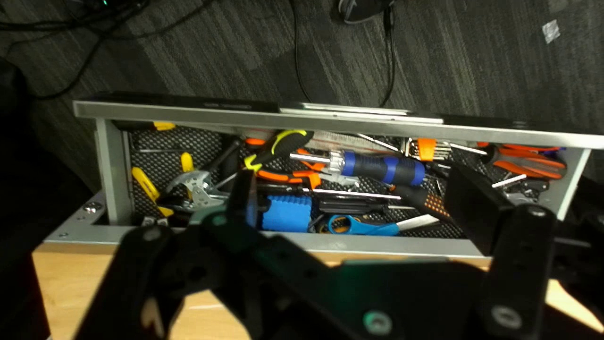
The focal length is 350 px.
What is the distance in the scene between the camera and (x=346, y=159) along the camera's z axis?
50.3 cm

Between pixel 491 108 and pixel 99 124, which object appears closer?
pixel 99 124

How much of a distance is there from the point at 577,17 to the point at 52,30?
2138mm

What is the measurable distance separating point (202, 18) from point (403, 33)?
82.7 cm

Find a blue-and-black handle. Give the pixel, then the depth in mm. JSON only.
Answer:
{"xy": [381, 169], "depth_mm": 499}

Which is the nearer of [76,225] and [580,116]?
[76,225]

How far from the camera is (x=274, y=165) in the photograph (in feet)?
1.715

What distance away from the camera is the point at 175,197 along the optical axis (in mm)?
524

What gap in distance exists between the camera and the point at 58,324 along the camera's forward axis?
0.475 metres

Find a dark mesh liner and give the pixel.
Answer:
(189, 137)

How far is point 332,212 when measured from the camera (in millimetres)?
528

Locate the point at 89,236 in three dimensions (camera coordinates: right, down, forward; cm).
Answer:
(-28.6, 8.7, 46.5)

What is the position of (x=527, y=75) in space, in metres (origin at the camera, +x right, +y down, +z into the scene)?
(0.970, -0.414, 1.496)

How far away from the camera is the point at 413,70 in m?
1.485

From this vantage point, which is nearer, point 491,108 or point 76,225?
point 76,225

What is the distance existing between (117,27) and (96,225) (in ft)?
4.049

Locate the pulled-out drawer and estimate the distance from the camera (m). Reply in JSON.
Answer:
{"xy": [179, 114], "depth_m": 0.442}

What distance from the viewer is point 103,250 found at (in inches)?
17.72

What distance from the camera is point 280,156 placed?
1.604ft

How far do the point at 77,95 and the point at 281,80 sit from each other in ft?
2.888
